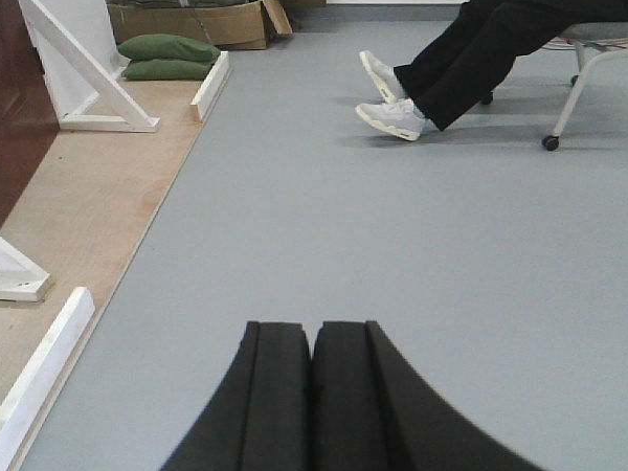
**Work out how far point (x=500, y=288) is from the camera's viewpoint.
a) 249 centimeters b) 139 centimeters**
b) 139 centimeters

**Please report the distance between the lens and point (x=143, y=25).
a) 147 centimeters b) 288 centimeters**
b) 288 centimeters

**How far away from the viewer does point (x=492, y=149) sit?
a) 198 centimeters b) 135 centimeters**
a) 198 centimeters

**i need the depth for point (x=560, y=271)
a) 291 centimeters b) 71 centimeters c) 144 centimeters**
c) 144 centimeters

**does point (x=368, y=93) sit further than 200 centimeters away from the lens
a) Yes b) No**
a) Yes

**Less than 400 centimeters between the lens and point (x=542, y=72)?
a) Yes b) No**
a) Yes

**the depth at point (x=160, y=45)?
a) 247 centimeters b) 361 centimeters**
a) 247 centimeters

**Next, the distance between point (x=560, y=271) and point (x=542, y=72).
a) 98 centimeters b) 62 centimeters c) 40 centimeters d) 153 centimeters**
d) 153 centimeters

